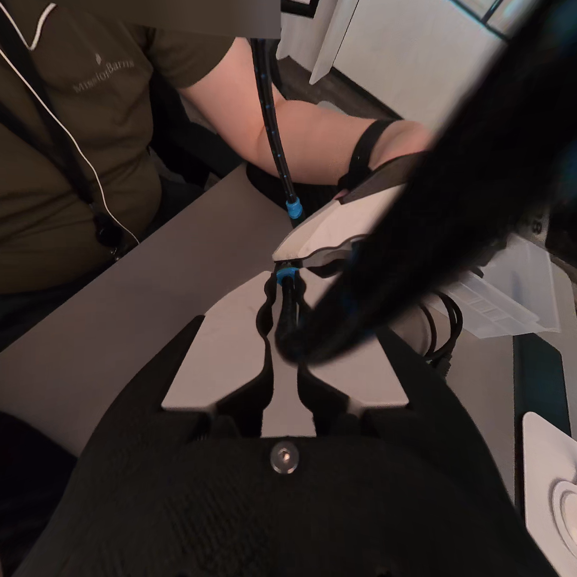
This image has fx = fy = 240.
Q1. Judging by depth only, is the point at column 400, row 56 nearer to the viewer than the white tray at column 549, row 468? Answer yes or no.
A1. no

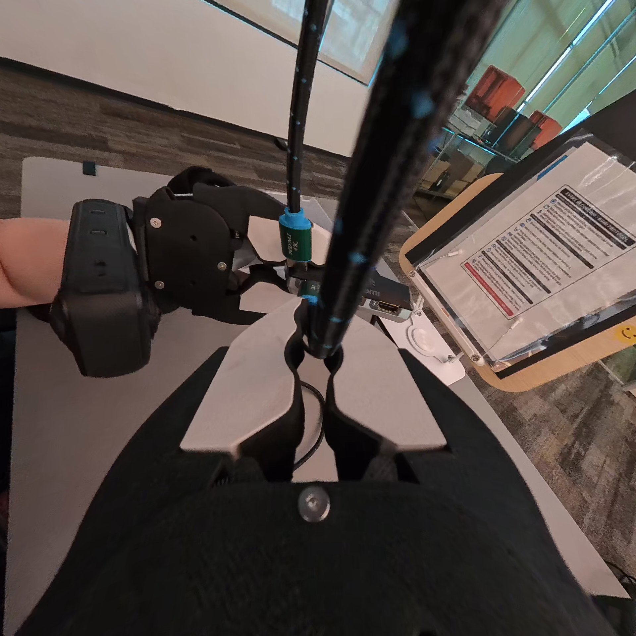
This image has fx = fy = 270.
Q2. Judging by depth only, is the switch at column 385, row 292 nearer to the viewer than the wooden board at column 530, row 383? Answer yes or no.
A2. yes

